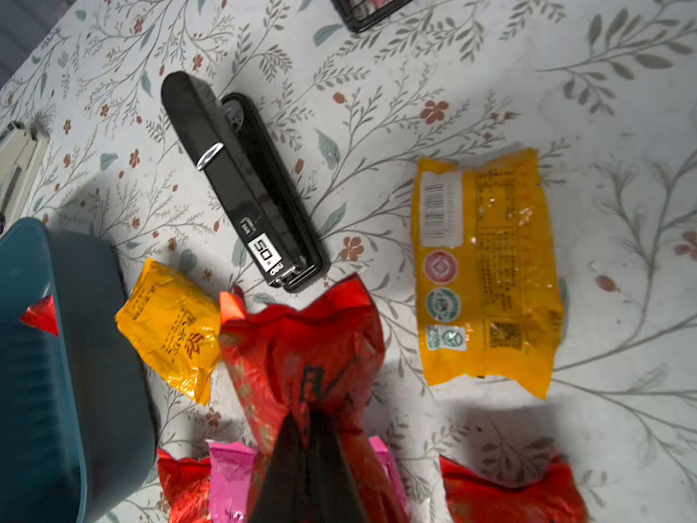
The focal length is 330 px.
Input: distance camera pixel [85, 341]
Output: 0.239 m
Input: distance from camera to pixel [9, 212]?
Output: 0.369 m
Input: Which is further into the scene, pixel [454, 277] or pixel [353, 12]?
Output: Pixel [353, 12]
Input: From this vantage point, how far off is pixel [447, 95]?
Output: 0.208 m
Input: What's the 3D distance pixel [85, 341] to pixel [447, 95]?
Output: 0.311 m
Input: Find the real distance, not the image one, between pixel [353, 12] and pixel [258, 187].
Output: 0.126 m
Input: How far does the camera sit from pixel [258, 187]?
Output: 0.199 m
Input: What's the range from the camera to pixel [223, 266]?
Output: 0.260 m
